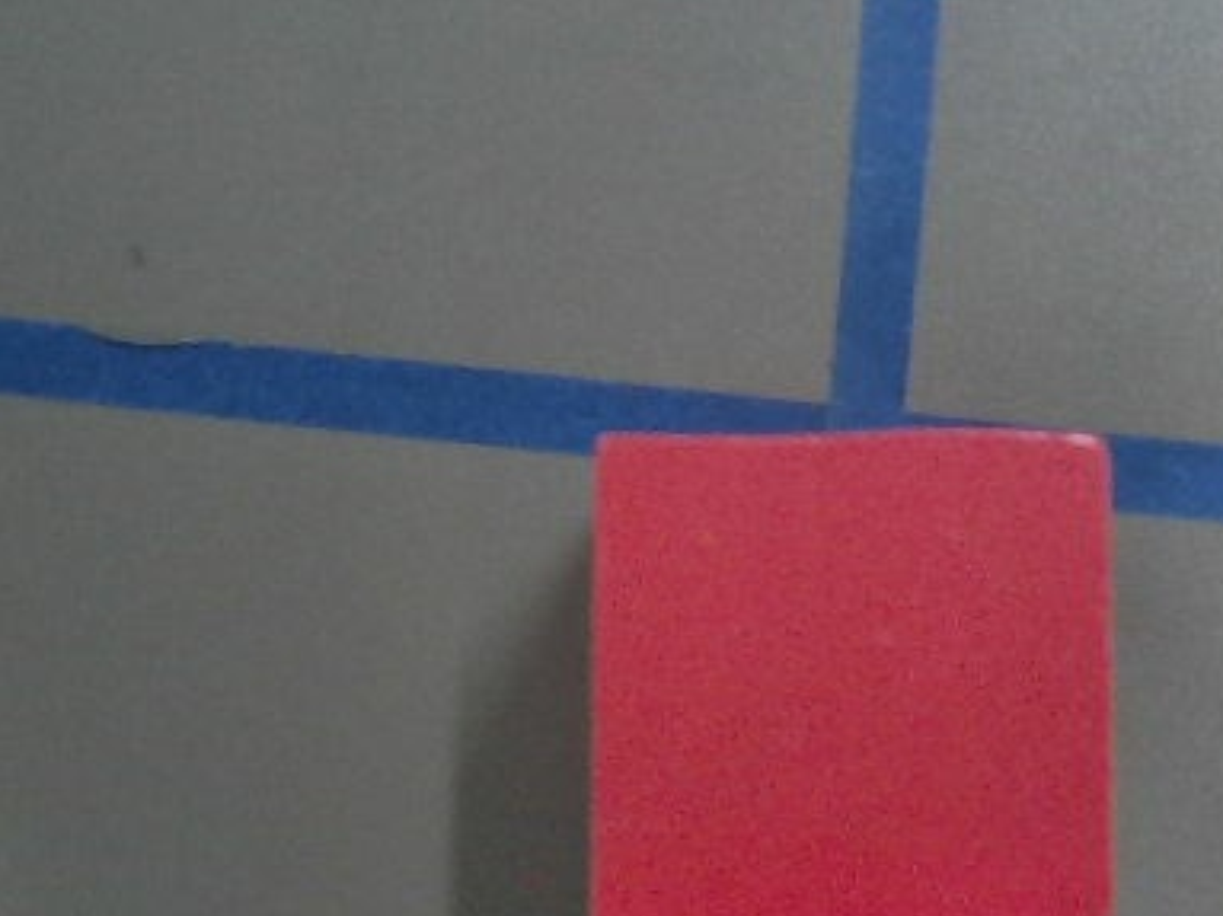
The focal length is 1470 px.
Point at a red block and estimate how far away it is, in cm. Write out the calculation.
Position in the image: (854, 627)
Opposite edges: (595, 690), (1109, 690)
Apparent size = 1109 - 595 = 514 px
Actual size ≈ 5.0 cm
Distance from the camera = focal length × actual size / apparent size = 1470 × 5.0 / 514 = 14.3 cm
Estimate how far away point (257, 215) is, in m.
0.193
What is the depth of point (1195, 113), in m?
0.192
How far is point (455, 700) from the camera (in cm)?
19.2
